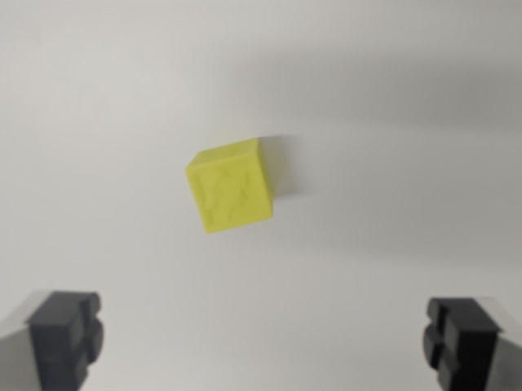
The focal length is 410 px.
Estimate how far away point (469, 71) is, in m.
0.325
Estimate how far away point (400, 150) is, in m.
0.345
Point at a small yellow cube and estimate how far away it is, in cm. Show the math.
Pixel: (227, 175)
Edges: (193, 195), (267, 177)
Apparent size = √((267 − 193)² + (195 − 177)²) = 76 px
Real size ≈ 5.6 cm
Depth = focal length × real size / apparent size = 410 × 5.6 / 76 = 30.2 cm
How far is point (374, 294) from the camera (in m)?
0.386
